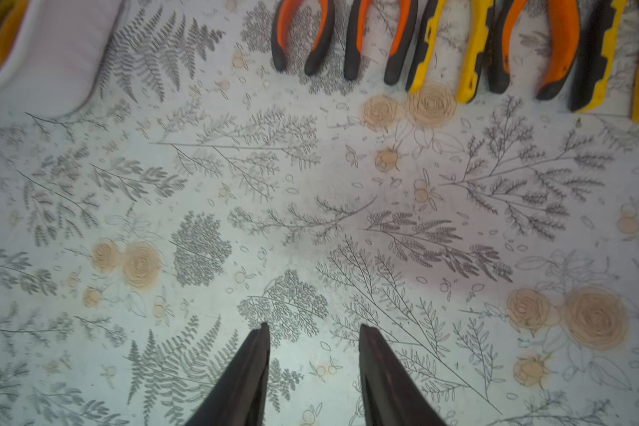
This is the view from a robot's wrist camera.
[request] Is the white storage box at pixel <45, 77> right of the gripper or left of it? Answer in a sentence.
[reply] It's left for the white storage box.
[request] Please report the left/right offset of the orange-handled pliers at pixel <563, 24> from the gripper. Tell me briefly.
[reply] Estimate: 18.4 cm to the right.
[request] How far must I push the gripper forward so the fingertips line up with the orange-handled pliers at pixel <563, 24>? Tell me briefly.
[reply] Roughly 15.3 cm ahead of the tips.
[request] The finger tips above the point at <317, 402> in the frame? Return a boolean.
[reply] True.
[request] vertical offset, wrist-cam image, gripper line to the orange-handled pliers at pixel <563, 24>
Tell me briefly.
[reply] Around 12.1 cm up, I think.
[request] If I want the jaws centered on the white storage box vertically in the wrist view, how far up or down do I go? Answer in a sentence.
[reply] I'd say 8.8 cm up.
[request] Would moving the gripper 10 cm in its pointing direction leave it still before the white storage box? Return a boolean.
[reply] true
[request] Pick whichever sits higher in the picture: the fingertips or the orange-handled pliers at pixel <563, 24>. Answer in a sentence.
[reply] In the picture, the orange-handled pliers at pixel <563, 24> appears higher than the fingertips.
